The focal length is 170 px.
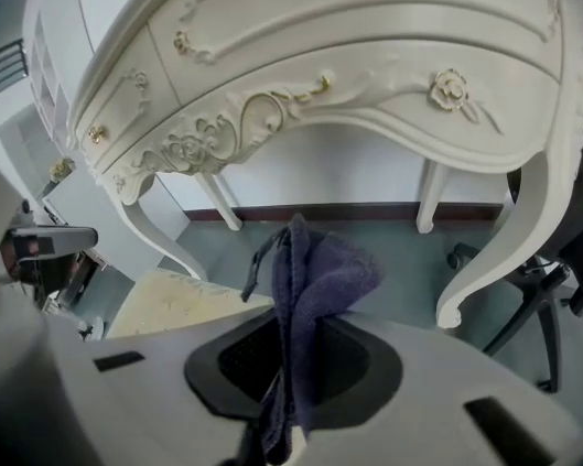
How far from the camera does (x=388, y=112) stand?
0.091 metres

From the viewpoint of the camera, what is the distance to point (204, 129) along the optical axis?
0.490ft

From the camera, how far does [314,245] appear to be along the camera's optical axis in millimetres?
104

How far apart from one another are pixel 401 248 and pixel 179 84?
2.526 feet

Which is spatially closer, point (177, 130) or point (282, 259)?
point (282, 259)

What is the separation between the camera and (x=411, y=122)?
0.292ft

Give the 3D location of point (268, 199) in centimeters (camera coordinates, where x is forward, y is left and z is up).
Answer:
(81.7, 11.7, 16.6)

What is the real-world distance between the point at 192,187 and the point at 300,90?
1.010m

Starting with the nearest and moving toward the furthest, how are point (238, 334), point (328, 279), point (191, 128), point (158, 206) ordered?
point (238, 334) → point (328, 279) → point (191, 128) → point (158, 206)

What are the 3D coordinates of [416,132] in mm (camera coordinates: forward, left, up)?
(93, -93, 74)

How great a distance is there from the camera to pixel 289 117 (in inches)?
4.76

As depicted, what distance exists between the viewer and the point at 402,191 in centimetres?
57.9

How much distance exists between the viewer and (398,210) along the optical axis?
0.639m

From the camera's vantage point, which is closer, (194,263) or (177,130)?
(177,130)

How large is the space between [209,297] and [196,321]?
0.031m

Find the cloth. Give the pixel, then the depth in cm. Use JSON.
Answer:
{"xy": [316, 271], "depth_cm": 9.5}

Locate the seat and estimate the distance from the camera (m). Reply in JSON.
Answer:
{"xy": [168, 304], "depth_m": 0.189}

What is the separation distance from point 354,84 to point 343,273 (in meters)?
0.127

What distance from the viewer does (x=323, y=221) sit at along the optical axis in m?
0.800
